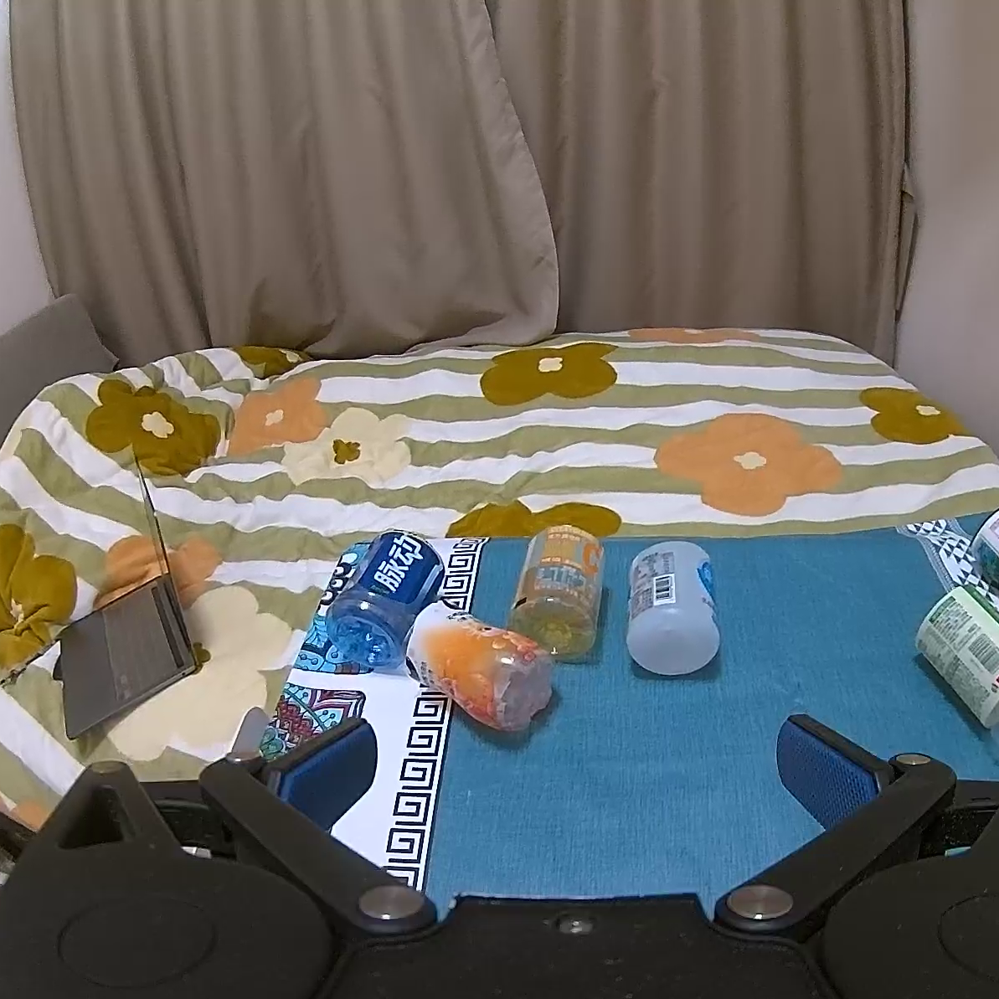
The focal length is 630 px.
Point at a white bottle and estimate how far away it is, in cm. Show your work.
Pixel: (670, 633)
Edge pixels: (673, 541), (673, 675)
Size in pixels = 675 − 541 = 134 px
Real size ≈ 8.9 cm
Distance = focal length × real size / size in pixels = 630 × 8.9 / 134 = 41.8 cm
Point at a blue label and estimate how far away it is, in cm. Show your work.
Pixel: (400, 569)
Edge pixels: (367, 554), (438, 581)
Size in pixels = √((438 − 367)² + (581 − 554)²) = 76 px
Real size ≈ 5.5 cm
Distance = focal length × real size / size in pixels = 630 × 5.5 / 76 = 45.6 cm
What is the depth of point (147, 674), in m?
0.649
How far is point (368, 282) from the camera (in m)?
1.315
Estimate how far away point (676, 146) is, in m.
1.154
